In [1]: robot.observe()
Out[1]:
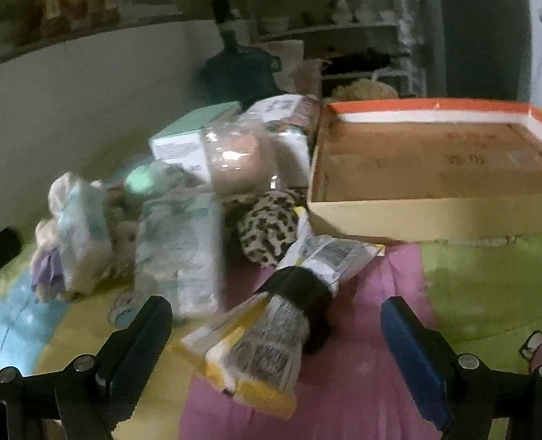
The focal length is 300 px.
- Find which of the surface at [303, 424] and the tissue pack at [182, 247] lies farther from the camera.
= tissue pack at [182, 247]
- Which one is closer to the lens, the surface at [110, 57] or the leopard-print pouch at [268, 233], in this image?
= leopard-print pouch at [268, 233]
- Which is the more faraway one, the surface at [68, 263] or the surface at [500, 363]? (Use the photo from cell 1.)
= surface at [68, 263]
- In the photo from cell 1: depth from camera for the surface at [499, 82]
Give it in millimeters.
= 1422
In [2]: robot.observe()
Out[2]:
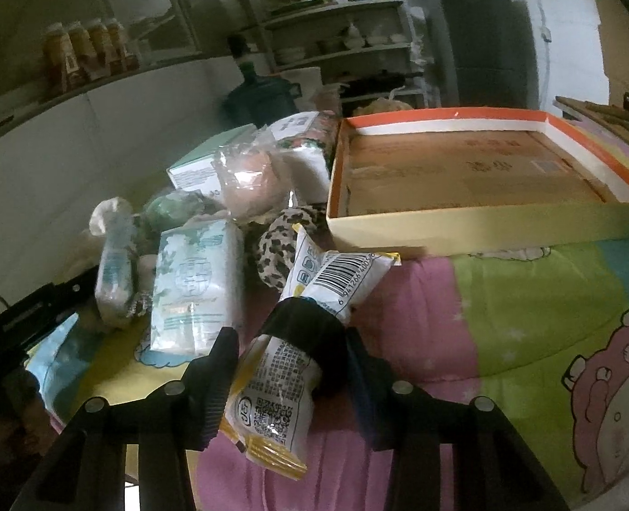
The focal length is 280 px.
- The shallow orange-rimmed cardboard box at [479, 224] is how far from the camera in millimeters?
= 135
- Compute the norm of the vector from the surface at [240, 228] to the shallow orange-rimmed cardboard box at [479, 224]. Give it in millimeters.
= 149
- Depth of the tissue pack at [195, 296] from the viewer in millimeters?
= 141
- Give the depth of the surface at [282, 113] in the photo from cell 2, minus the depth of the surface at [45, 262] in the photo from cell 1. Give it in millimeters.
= 739
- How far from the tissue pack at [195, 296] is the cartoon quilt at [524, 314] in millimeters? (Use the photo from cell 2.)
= 177
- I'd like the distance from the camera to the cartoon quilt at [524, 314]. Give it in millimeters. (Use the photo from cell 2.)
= 112
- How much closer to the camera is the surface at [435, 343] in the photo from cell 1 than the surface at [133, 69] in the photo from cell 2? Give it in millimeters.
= 395
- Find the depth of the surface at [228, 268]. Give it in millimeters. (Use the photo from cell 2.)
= 149
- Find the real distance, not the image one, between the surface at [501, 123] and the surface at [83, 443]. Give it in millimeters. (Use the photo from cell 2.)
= 445
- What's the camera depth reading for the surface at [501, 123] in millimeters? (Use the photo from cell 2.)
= 274
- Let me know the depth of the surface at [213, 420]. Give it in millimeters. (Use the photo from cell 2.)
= 68
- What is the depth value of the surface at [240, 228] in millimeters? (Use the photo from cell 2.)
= 184
